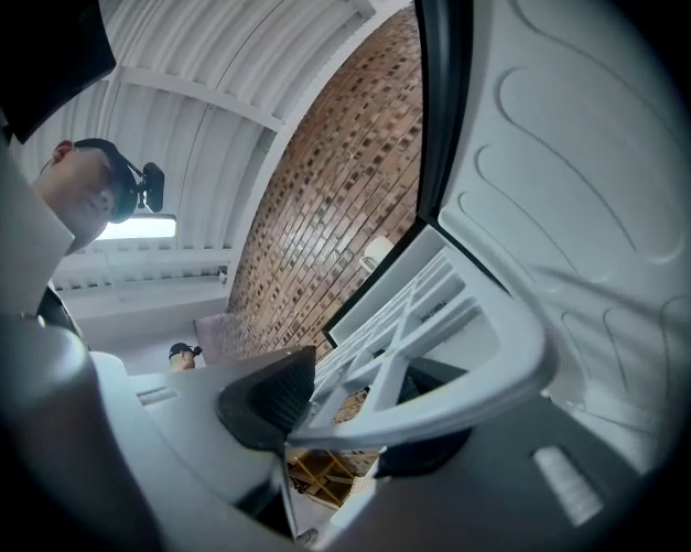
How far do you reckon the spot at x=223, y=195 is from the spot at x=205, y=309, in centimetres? Roughly 139.7 centimetres in a straight line.
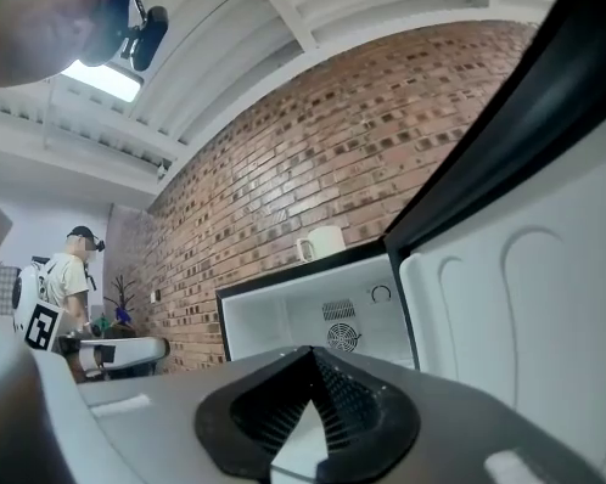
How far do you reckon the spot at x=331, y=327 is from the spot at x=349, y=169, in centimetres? Roughly 56.3 centimetres in a straight line.
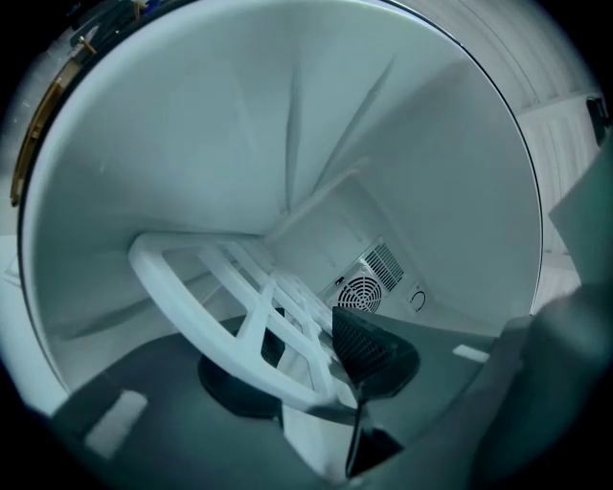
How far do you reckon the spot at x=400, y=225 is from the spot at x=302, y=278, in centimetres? Roughly 18.6 centimetres in a straight line.
